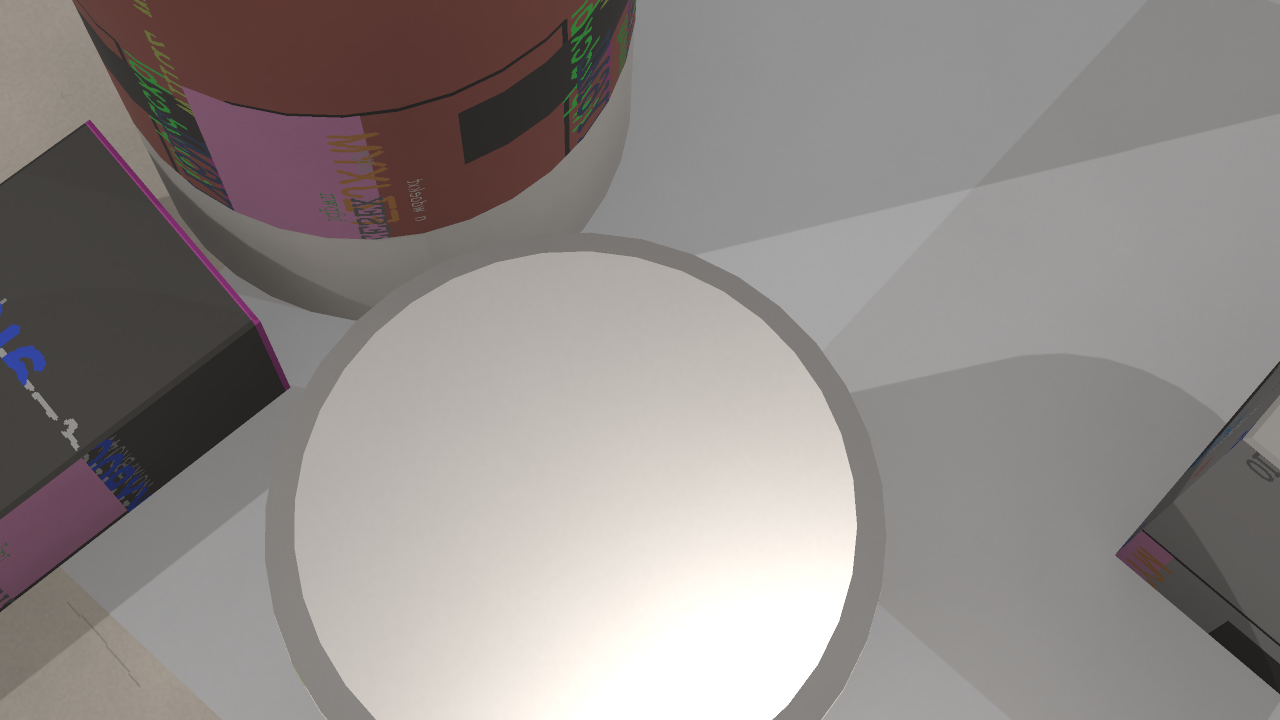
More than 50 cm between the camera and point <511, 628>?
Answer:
No.
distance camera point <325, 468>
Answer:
Somewhere near 24.4 cm.
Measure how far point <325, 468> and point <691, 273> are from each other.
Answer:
Best guess: 5.0 cm.
